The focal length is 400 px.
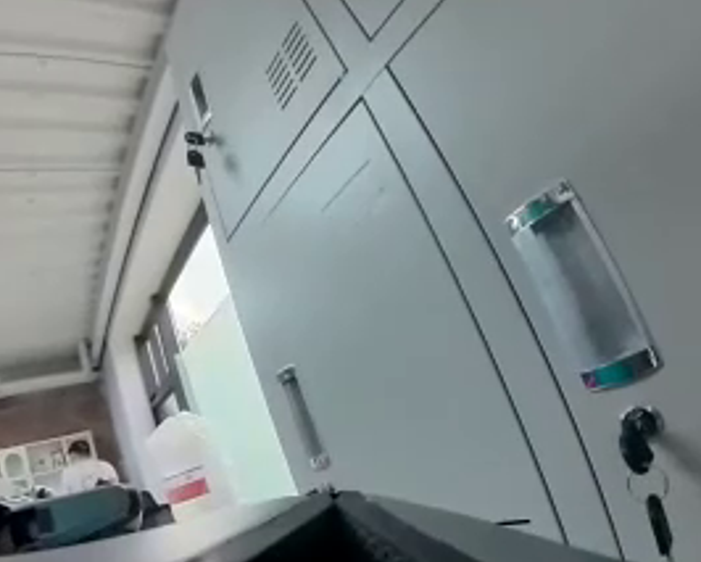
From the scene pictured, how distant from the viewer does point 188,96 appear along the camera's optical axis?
54.9 cm

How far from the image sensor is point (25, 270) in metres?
2.45

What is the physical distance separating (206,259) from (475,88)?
7.929 ft

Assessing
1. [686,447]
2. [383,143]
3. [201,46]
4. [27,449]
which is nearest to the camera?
[686,447]

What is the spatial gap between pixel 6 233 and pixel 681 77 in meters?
3.05

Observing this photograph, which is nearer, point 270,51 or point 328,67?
point 328,67

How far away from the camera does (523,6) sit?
19.5 cm

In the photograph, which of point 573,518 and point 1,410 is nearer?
point 573,518

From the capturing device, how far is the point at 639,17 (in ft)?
0.50

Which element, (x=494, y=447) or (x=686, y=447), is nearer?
(x=686, y=447)

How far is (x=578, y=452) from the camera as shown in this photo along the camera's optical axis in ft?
0.63

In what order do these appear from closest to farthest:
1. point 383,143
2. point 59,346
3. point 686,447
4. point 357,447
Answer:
point 686,447 < point 383,143 < point 357,447 < point 59,346

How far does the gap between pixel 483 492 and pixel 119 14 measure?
1979 millimetres

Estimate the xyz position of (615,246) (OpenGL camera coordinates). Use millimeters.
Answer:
(130, 18, -177)

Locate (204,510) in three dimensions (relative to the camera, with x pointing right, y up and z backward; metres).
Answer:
(-0.496, -0.778, -1.184)

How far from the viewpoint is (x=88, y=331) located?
377.8 cm

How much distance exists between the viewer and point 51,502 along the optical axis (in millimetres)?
223

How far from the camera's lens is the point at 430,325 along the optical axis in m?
0.26

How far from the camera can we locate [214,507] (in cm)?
119.9

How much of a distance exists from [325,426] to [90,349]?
4513mm

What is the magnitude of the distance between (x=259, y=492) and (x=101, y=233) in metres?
2.06

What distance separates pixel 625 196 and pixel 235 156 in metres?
0.40

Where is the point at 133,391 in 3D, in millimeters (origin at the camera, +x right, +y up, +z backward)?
(-2060, -1037, -3395)
